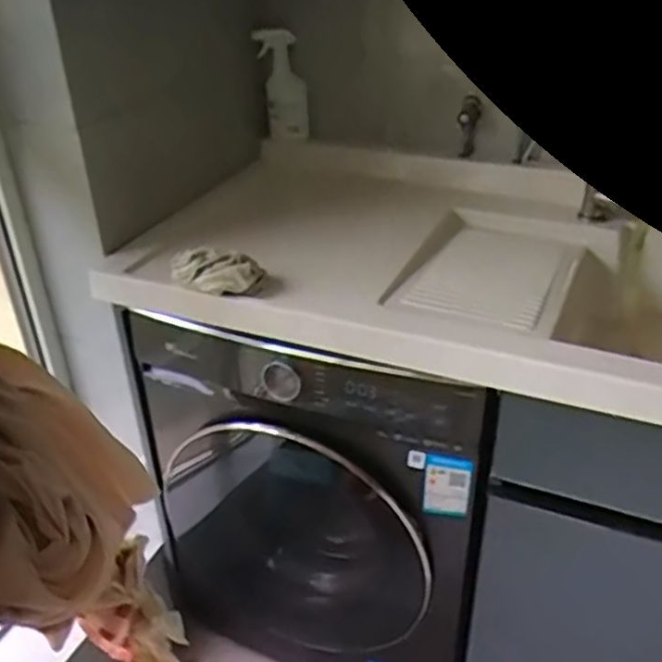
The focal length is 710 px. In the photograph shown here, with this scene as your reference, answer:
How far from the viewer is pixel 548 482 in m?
1.002

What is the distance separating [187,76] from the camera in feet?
4.149

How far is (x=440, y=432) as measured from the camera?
3.291 ft

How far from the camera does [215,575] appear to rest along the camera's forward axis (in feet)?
4.816

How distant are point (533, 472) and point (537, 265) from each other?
1.143 ft

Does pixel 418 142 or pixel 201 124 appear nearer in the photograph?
pixel 201 124

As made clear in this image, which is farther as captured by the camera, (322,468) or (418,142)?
(418,142)

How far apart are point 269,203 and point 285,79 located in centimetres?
25.1

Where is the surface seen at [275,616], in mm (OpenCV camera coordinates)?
(-113, 582, 1449)

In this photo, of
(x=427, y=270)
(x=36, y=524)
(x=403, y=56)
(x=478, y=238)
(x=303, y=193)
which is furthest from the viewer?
(x=403, y=56)

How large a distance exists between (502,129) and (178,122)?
1.920 ft

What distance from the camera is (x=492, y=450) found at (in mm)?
985

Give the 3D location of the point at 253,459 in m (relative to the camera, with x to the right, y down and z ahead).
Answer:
(-0.165, 0.274, 1.516)

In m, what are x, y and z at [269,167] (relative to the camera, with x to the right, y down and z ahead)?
(-0.122, -0.328, 1.437)

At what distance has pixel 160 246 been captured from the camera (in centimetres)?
118.2

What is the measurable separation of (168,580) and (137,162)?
32.82 inches

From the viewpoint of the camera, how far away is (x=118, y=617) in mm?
341

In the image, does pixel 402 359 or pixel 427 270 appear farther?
pixel 427 270

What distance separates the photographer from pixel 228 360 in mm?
1190

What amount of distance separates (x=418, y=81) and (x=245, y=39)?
0.451 metres

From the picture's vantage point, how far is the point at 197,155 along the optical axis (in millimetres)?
1329

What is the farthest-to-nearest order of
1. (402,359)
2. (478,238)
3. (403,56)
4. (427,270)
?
(403,56)
(478,238)
(427,270)
(402,359)

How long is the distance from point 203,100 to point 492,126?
0.533 meters
